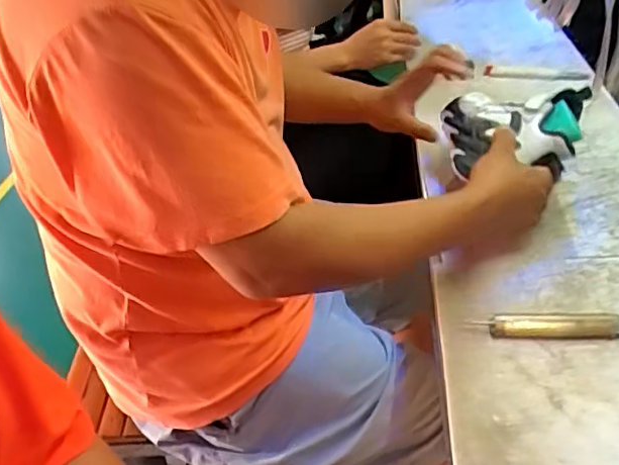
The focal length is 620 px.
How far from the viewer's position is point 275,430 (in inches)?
30.62

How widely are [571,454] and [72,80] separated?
0.502 meters

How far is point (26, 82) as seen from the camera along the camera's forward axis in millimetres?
514

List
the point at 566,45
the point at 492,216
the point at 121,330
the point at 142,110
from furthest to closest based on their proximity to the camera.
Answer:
the point at 566,45, the point at 121,330, the point at 492,216, the point at 142,110

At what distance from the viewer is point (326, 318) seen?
2.786 feet

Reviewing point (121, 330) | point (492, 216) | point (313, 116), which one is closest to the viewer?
point (492, 216)

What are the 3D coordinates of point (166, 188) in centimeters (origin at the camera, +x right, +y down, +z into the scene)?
(-11.9, -3.6, 51.5)

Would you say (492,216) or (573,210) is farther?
(573,210)

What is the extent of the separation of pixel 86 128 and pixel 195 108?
0.095 m

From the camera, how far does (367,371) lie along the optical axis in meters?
0.797

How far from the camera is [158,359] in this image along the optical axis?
741 mm

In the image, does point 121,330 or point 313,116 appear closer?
point 121,330

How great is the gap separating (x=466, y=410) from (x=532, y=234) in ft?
0.849

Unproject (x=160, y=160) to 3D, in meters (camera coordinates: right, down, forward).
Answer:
(-0.121, -0.058, 0.503)

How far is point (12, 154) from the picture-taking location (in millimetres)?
627

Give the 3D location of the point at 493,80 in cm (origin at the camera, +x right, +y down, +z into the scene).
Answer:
(32.8, -27.1, 111.1)

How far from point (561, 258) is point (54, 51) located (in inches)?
21.75

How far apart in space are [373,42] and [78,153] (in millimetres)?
664

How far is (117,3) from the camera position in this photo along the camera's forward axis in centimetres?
45.2

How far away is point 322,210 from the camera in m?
0.575

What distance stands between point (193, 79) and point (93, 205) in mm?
149

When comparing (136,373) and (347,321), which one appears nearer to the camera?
(136,373)

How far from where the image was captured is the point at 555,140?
0.676 metres
